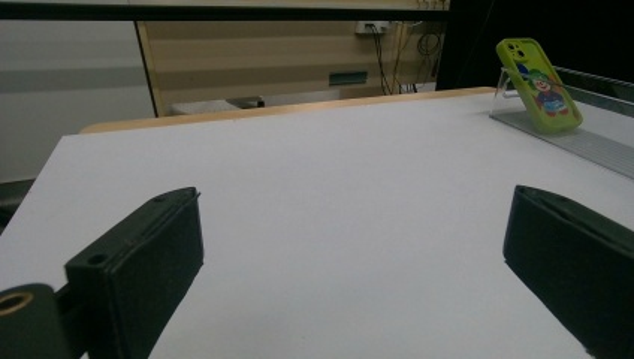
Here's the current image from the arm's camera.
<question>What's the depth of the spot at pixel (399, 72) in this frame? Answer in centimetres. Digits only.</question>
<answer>175.0</answer>
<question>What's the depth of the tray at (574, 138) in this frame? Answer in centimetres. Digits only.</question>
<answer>39.8</answer>
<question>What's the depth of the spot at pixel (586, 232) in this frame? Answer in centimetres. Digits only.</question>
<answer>7.0</answer>
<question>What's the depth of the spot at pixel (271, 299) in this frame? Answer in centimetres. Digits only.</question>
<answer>19.7</answer>
